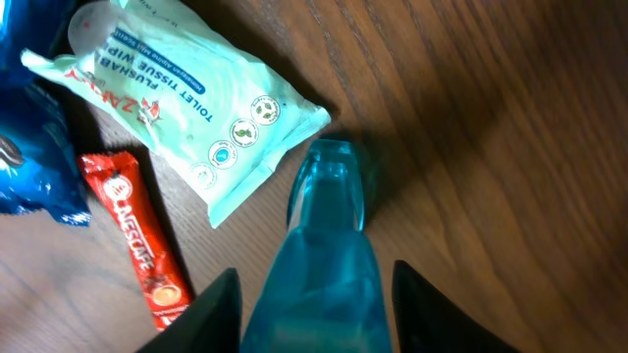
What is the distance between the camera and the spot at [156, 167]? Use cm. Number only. 19
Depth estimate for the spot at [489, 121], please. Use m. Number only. 0.18
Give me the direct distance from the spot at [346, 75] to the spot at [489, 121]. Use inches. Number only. 3
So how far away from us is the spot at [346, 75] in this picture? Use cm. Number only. 17
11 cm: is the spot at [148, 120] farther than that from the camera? Yep
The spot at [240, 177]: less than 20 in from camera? Yep
